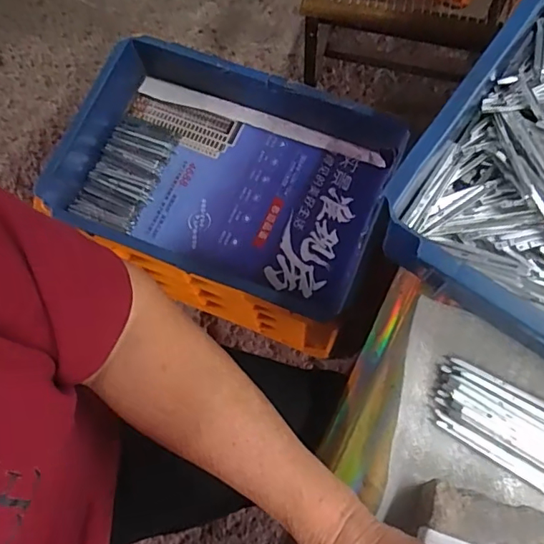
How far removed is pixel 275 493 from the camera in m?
0.303

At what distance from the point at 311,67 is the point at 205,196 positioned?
0.340 metres

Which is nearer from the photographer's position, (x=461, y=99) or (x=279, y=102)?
(x=461, y=99)

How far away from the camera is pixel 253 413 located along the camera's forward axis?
0.318 meters

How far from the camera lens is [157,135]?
2.413 ft

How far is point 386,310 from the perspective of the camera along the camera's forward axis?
447 millimetres

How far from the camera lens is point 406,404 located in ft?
1.217

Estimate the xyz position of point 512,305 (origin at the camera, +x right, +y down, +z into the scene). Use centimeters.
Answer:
(15.1, 2.1, 32.8)

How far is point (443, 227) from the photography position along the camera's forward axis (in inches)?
15.65

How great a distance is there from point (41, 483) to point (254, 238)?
18.58 inches

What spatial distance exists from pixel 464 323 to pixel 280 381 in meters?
0.186

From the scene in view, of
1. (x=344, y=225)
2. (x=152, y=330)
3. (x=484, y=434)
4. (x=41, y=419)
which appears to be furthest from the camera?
(x=344, y=225)

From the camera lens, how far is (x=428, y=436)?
371 millimetres

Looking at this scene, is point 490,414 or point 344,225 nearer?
point 490,414

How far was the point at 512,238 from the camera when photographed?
394 mm

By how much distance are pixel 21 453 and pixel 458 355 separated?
0.963 feet

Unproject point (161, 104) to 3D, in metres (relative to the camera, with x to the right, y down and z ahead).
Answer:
(-0.160, -0.241, 0.753)

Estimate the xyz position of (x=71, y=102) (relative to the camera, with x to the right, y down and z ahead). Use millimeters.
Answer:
(-395, -335, 1028)

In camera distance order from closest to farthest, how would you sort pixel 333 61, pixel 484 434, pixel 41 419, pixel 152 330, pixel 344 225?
pixel 41 419
pixel 152 330
pixel 484 434
pixel 344 225
pixel 333 61

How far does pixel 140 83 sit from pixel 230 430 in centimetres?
58.9

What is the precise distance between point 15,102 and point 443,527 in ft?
3.469

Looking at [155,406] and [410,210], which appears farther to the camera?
[410,210]

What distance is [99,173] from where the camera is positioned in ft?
2.334
